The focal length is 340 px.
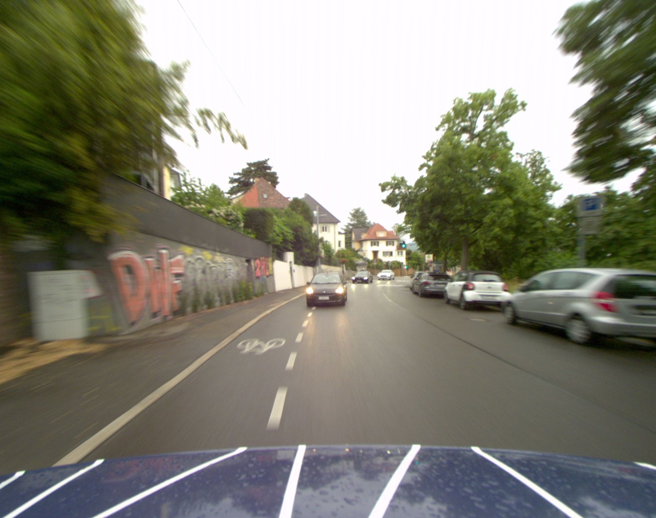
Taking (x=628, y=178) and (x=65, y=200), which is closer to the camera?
(x=65, y=200)

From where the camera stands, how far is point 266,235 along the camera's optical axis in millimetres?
21779

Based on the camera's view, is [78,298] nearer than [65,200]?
No

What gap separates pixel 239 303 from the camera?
15635 millimetres

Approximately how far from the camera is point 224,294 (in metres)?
14.0

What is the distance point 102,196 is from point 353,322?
7336 mm

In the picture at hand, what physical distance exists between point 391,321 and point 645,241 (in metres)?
13.8

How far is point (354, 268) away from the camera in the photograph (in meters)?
56.3

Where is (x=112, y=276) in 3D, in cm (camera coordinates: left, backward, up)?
(480, -712, -39)

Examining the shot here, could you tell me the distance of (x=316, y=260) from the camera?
122 feet

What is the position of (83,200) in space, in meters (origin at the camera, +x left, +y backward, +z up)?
(5.10, -6.70, 1.21)

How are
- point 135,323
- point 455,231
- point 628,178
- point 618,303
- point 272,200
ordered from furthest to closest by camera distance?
1. point 272,200
2. point 455,231
3. point 628,178
4. point 135,323
5. point 618,303

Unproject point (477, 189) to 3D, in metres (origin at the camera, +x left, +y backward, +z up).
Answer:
(-9.65, -23.36, 4.50)

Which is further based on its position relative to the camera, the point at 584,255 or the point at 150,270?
the point at 584,255

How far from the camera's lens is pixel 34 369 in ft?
16.7

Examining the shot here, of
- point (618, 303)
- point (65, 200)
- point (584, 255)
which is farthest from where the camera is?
point (584, 255)

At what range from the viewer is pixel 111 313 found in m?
7.01

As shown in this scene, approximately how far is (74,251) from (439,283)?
16.2 meters

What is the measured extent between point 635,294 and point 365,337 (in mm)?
5471

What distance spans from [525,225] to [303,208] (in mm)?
20884

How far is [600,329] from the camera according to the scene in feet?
22.1

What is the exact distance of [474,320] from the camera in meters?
11.0

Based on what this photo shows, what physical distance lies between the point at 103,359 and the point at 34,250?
9.08 ft
